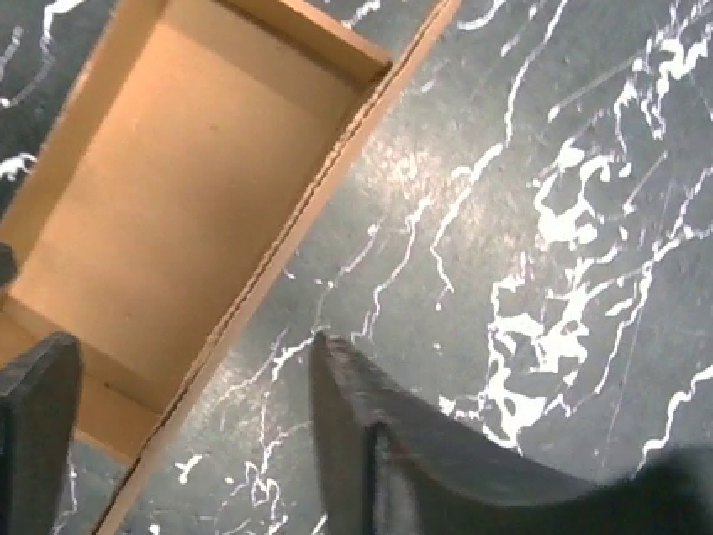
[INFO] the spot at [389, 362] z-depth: 13.0 inches.
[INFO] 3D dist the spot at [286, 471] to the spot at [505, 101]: 7.4 inches.
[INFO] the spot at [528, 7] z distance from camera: 12.4 inches.
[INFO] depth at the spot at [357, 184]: 12.5 inches.
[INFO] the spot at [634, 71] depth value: 12.8 inches.
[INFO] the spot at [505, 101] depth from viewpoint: 12.6 inches.
